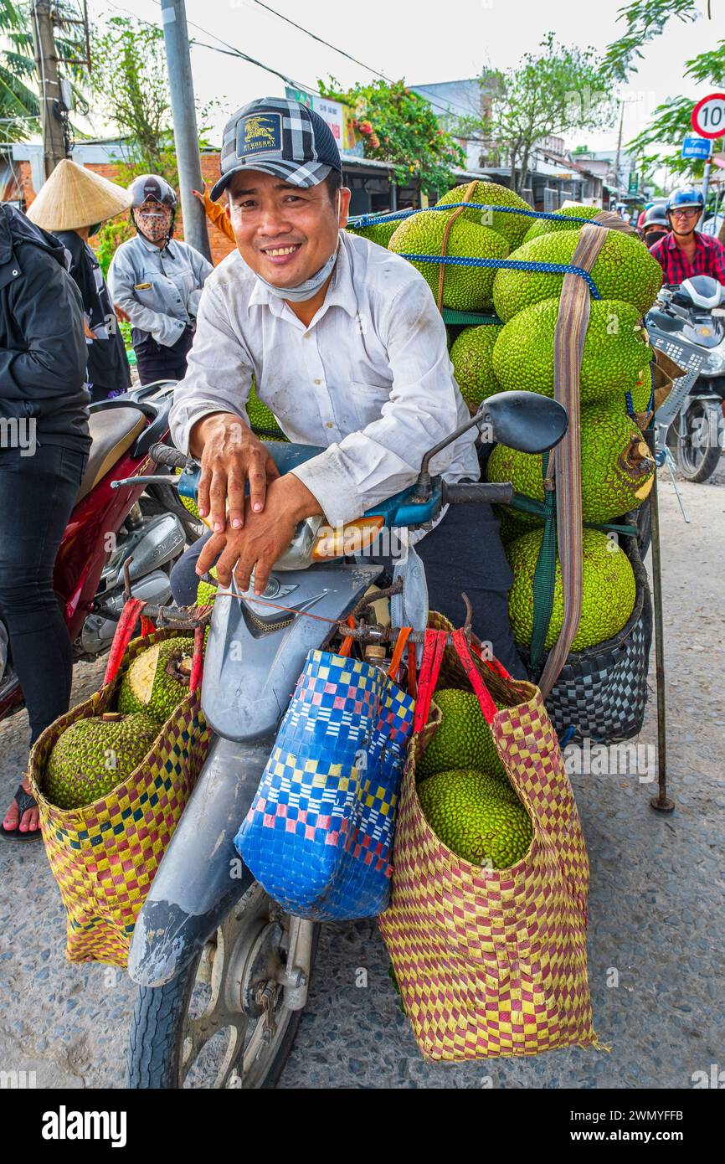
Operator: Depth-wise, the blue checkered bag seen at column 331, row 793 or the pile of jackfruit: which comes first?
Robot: Of the two, the blue checkered bag seen at column 331, row 793 and the pile of jackfruit, the one nearest the camera is the blue checkered bag.
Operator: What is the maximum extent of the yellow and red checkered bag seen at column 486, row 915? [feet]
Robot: The true length of the yellow and red checkered bag seen at column 486, row 915, not its pixel size, is 2.0 ft.
